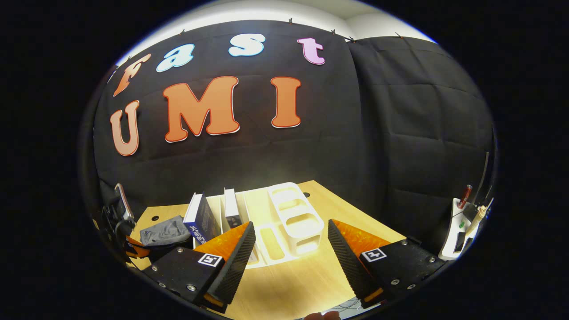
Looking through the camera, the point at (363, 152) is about 0.95 m away.
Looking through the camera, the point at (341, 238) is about 0.10 m away.
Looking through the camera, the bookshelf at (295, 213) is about 0.38 m away.
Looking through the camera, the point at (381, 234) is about 0.37 m away.
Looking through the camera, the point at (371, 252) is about 0.06 m away.
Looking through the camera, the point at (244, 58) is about 0.48 m away.
